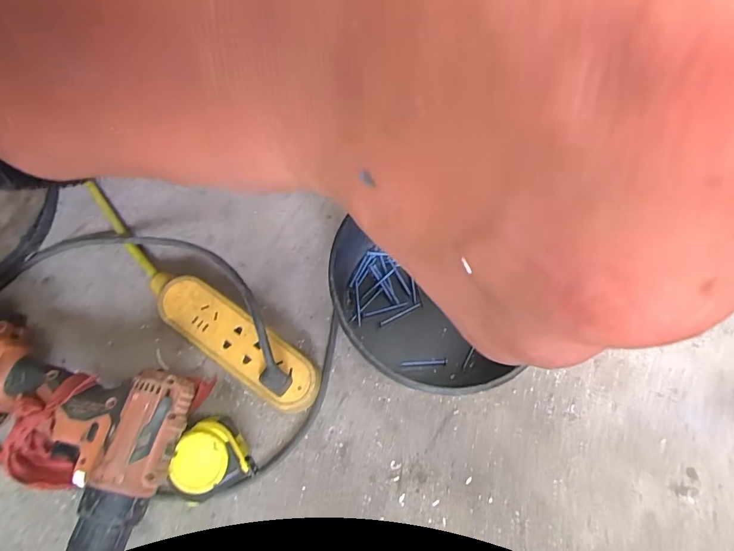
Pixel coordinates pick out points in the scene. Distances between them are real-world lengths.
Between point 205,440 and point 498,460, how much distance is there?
0.851 feet

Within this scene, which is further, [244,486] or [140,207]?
[140,207]

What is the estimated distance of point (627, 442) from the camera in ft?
1.373

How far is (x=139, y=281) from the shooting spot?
0.448 meters

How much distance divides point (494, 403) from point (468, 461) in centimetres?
5.9

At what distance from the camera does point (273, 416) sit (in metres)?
0.416

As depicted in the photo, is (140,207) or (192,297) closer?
(192,297)

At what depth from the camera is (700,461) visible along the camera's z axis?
0.414m

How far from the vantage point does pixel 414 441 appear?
16.33 inches

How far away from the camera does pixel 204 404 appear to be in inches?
16.23

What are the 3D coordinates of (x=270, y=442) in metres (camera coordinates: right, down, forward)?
(-0.089, 0.153, 0.409)

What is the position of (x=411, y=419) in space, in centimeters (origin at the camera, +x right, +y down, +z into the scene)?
(4.2, 13.6, 42.1)

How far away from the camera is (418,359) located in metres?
0.433

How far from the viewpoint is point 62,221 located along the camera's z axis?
1.480ft

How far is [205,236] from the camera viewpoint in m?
0.470

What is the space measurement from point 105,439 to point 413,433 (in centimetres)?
25.4

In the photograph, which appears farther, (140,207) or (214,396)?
(140,207)

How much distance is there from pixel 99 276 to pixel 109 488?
21.3 centimetres

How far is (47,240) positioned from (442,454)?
0.438 metres

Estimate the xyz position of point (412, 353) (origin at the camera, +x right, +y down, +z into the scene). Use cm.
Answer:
(4.4, 7.6, 43.5)

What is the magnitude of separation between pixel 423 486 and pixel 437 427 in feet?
0.171
